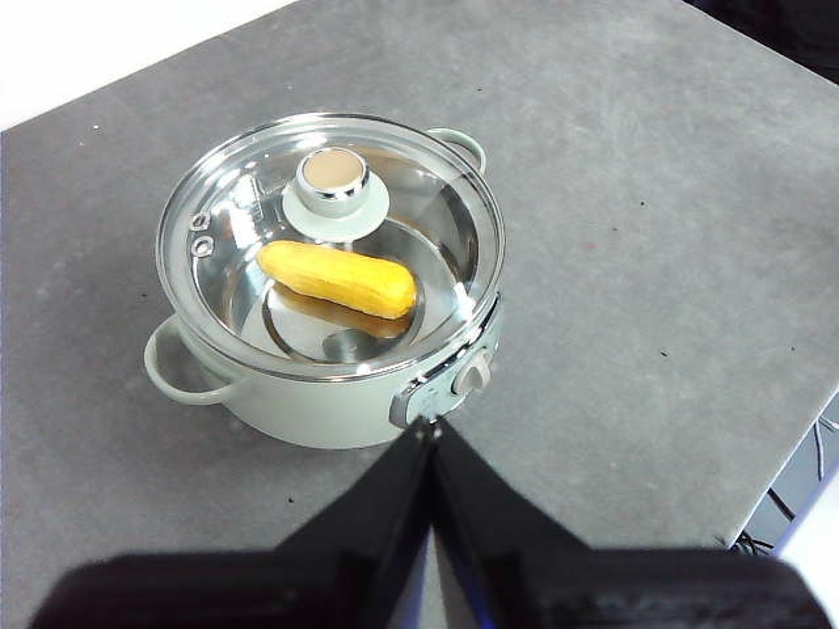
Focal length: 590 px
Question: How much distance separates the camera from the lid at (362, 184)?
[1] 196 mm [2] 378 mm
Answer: [2]

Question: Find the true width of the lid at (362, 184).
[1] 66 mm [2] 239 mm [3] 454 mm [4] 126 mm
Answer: [2]

